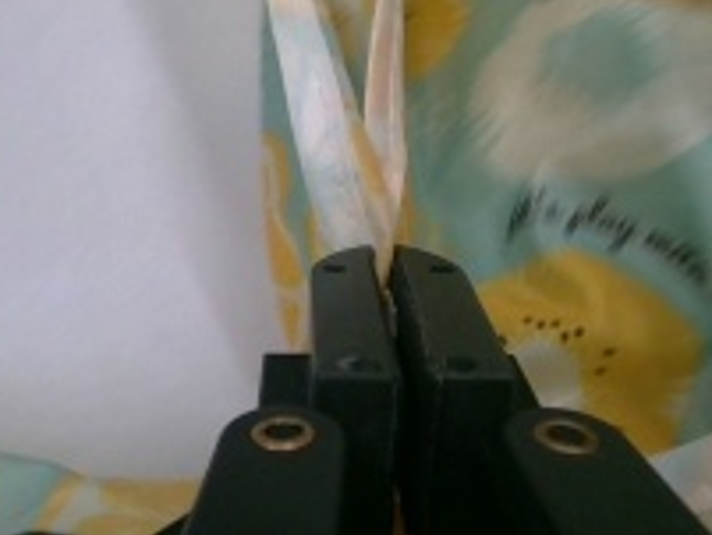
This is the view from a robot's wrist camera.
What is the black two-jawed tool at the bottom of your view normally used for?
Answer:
It is normally used for gripping and holding objects.
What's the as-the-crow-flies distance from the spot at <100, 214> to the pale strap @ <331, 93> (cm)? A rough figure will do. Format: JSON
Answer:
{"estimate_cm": 5}
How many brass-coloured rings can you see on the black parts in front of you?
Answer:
There are two brass-coloured rings.
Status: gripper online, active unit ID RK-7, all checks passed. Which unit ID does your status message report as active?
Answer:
The active unit ID is RK-7.
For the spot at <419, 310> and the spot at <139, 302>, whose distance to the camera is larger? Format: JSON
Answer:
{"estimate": "spot at <139, 302>"}
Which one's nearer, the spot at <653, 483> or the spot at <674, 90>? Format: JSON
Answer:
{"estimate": "spot at <653, 483>"}
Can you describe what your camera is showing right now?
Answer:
Black gripper jaws are closed near a pale strip of fabric, with teal and yellow printed cloth behind them and a plain white area on the left.
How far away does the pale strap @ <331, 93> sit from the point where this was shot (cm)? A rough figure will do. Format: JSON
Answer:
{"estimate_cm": 12}
